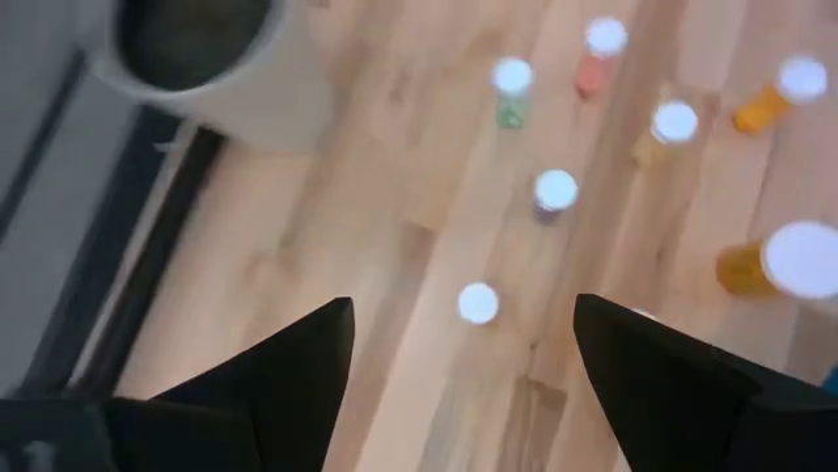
- If a gripper meant to grasp the leftmost of the white cap at (478,296) or the yellow-pill bottle at (799,87) in the image slipped onto the other one, which did it end up grasping?
A) the white cap B) the yellow-pill bottle
- B
- Which side of the image, right or left, is farther from the yellow-pill bottle at (799,87)?
A) right B) left
- B
- If each object's y is its pixel distance from the top edge of the image, which is farther from zero, the white cap at (478,296) or the yellow-pill bottle at (799,87)?
A) the white cap B) the yellow-pill bottle
- A
